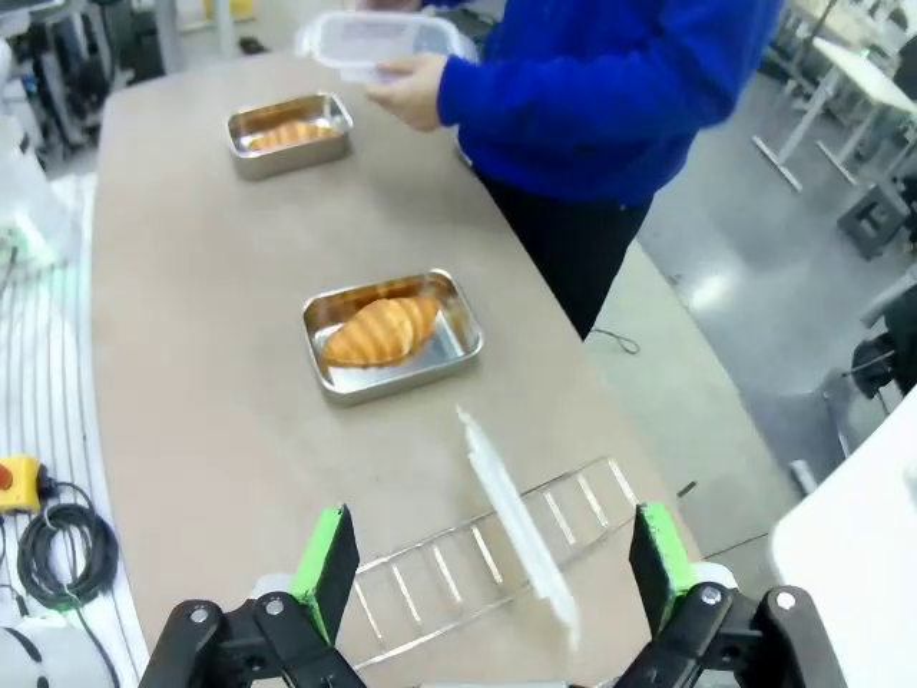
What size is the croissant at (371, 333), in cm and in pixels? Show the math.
Physical size ≈ 11.5 cm
Edge pixels: (333, 335), (432, 330)
Size in the image = √((432 − 333)² + (335 − 330)²) = 99 px
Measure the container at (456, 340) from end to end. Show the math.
Physical size ≈ 19.0 cm
Edge pixels: (311, 357), (471, 311)
Size in the image = √((471 − 311)² + (357 − 311)²) = 166 px
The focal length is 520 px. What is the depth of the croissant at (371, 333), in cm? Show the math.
Distance from the camera = focal length × physical size / size in the image = 520 × 11.5 / 99 = 60.4 cm
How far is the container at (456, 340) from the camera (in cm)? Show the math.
Distance from the camera = focal length × physical size / size in the image = 520 × 19.0 / 166 = 59.5 cm
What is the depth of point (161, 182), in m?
0.686
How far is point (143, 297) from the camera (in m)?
0.588
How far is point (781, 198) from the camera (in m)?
2.450
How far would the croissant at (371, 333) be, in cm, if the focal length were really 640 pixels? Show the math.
Distance from the camera = focal length × physical size / size in the image = 640 × 11.5 / 99 = 74.3 cm
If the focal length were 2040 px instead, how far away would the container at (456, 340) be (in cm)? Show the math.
Distance from the camera = focal length × physical size / size in the image = 2040 × 19.0 / 166 = 233.5 cm
